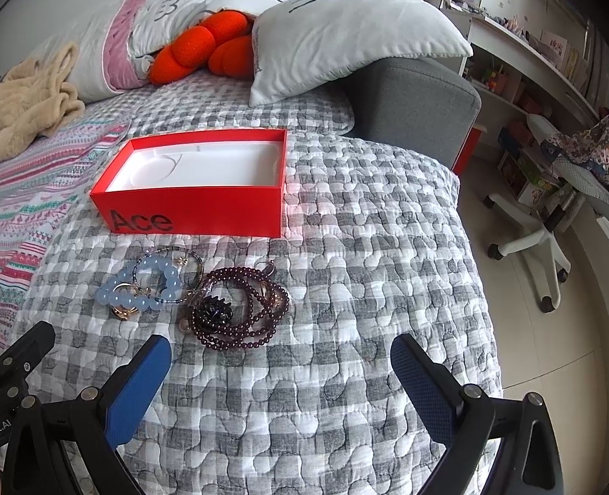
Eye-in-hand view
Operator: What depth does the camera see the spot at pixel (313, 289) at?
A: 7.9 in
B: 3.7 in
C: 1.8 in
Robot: A
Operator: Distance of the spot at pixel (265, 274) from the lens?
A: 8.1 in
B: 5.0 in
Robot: A
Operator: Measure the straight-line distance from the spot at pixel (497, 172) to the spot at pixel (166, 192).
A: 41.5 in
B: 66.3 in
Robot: B
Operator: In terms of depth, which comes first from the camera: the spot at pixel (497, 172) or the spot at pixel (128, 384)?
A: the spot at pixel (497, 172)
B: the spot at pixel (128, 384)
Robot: B
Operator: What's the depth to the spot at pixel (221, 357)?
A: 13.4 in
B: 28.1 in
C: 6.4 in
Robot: C
